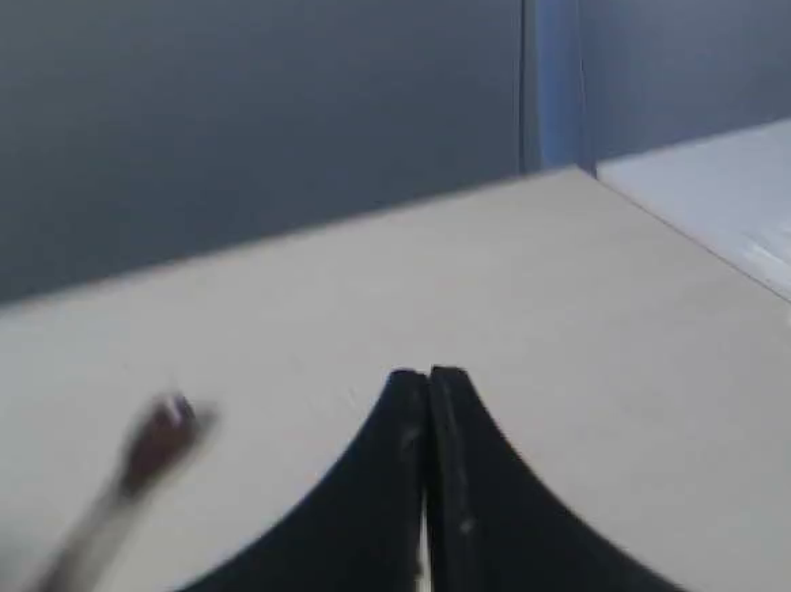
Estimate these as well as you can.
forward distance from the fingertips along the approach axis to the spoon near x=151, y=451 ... 0.27 metres
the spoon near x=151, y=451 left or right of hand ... left
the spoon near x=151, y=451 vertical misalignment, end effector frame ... down 0.22 metres
